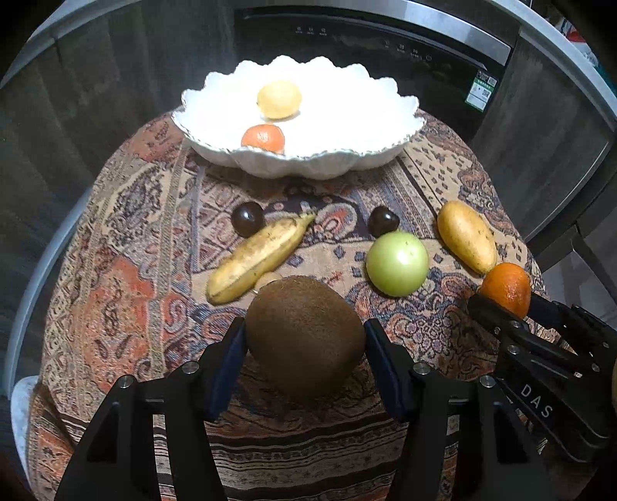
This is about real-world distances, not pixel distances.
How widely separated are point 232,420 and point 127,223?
217 millimetres

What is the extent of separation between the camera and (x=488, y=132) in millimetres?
335

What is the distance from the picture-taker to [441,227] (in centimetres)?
19.3

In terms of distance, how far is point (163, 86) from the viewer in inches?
13.22

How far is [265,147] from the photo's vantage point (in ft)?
0.679

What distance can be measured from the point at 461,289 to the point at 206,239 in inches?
9.13

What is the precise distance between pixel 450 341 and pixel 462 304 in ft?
0.122

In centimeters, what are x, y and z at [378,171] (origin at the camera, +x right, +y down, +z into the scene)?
(8.2, -10.2, 24.6)

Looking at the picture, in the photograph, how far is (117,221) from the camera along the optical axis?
0.201m

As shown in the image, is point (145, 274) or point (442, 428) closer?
point (442, 428)

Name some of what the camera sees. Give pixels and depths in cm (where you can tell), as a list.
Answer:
- white scalloped bowl (347,158): 16.5 cm
- mango (467,237): 17.4 cm
- dark appliance (385,50)
- small orange (263,138): 20.5 cm
- green apple (397,264): 15.2 cm
- banana (258,256): 16.4 cm

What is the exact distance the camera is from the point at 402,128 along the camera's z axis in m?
0.217

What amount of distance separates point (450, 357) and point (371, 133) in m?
0.264

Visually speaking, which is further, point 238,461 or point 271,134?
point 271,134

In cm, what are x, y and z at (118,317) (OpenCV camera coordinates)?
(-16.1, 4.8, 15.4)

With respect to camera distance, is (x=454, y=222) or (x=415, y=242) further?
(x=454, y=222)

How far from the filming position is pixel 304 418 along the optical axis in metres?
0.133

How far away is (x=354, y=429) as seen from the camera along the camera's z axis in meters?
0.129
